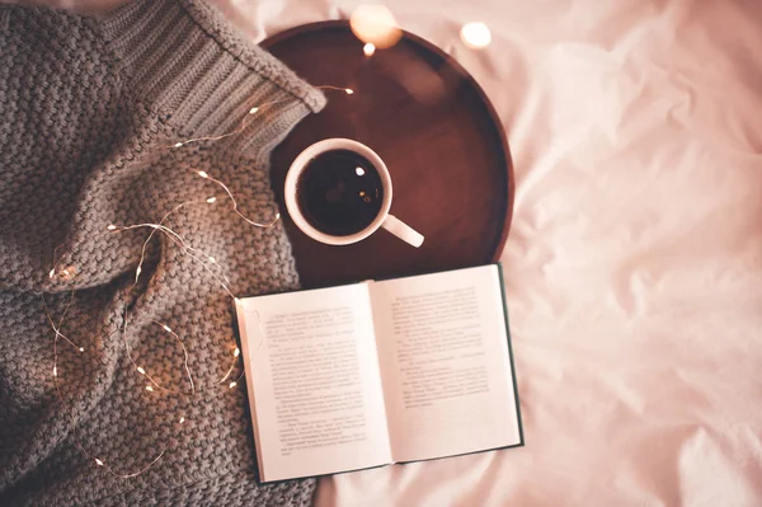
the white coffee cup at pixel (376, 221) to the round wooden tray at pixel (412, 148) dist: 4 inches.
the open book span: 10 inches.
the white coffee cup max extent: 5 inches.
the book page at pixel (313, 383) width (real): 5 inches.
